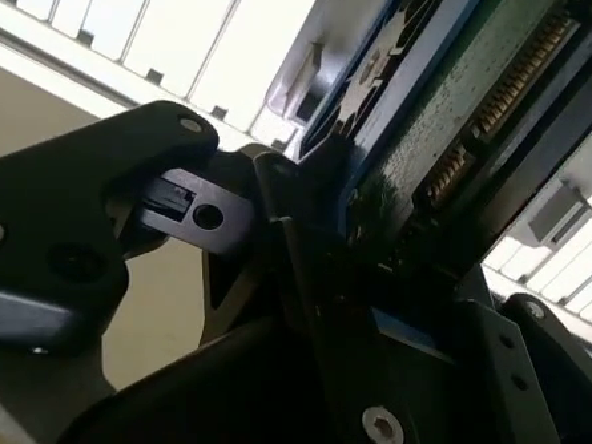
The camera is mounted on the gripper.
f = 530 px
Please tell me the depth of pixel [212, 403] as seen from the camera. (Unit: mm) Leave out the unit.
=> 71
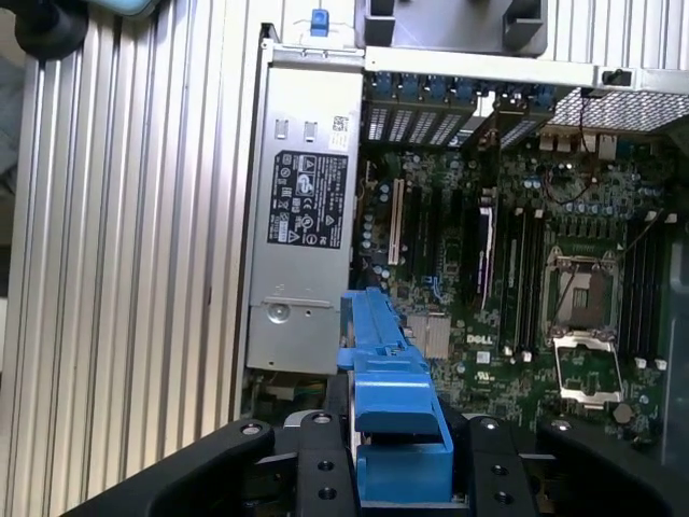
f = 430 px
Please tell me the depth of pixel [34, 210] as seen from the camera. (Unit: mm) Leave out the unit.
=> 475
